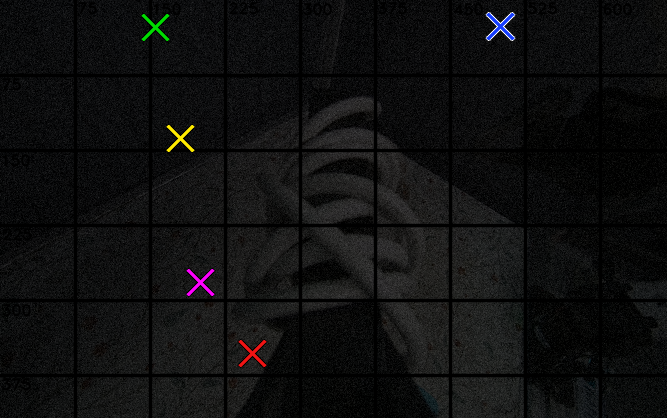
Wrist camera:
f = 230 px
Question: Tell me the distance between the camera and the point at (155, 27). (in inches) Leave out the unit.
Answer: 14.0

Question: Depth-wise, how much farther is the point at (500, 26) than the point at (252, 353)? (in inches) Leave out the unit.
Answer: 6.1

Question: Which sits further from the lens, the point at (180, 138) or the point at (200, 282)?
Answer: point at (180, 138)

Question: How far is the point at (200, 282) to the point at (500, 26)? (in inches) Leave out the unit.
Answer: 28.6

